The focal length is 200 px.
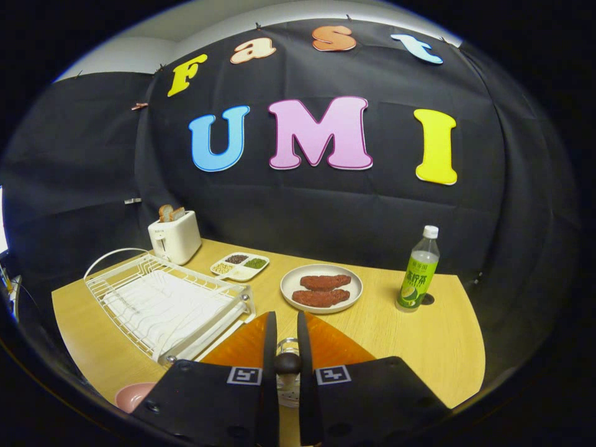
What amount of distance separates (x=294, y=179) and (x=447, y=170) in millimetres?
517

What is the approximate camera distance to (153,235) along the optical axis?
520 millimetres

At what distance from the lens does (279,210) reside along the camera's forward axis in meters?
0.69

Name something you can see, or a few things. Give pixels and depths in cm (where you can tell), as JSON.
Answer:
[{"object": "pink bowl", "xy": [133, 395]}, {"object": "white wire dish rack", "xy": [166, 304]}, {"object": "green bottle", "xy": [418, 273], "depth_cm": 32.6}, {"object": "spoon", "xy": [288, 362], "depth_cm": 7.6}, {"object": "orange-brown plate", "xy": [336, 347], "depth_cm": 8.7}]

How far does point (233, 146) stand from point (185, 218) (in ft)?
1.13

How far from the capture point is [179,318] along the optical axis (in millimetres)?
338

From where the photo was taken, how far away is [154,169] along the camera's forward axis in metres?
0.84

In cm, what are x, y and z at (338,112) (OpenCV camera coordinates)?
(13.2, -40.4, 54.1)

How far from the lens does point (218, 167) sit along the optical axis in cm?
71.8

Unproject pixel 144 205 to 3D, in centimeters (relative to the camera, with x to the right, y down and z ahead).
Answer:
(-84.9, -12.5, 88.9)

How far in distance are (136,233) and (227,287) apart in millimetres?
959

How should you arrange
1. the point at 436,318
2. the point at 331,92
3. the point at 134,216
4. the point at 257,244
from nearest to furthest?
the point at 436,318 → the point at 331,92 → the point at 257,244 → the point at 134,216

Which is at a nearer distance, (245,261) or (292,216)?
(245,261)

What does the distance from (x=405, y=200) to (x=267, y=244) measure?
51.4 cm

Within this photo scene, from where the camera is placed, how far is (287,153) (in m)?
0.63

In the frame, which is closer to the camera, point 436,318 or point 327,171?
point 436,318

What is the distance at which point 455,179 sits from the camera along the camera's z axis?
504mm

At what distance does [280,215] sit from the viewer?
27.53 inches
